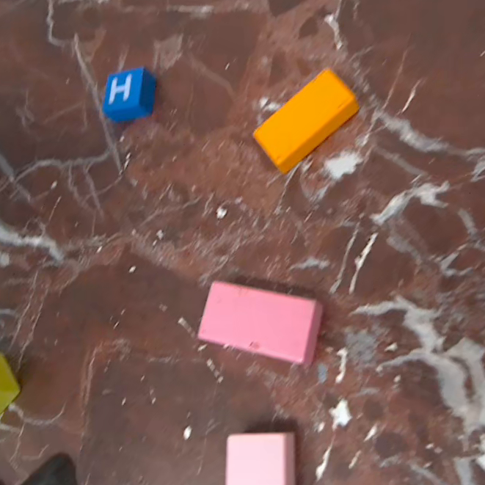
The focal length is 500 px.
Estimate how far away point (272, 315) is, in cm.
25.1
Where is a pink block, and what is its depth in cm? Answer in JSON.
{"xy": [260, 483], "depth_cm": 22.5}
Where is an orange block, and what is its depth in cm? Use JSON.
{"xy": [319, 110], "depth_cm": 28.8}
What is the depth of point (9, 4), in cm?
44.8
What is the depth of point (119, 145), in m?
0.346
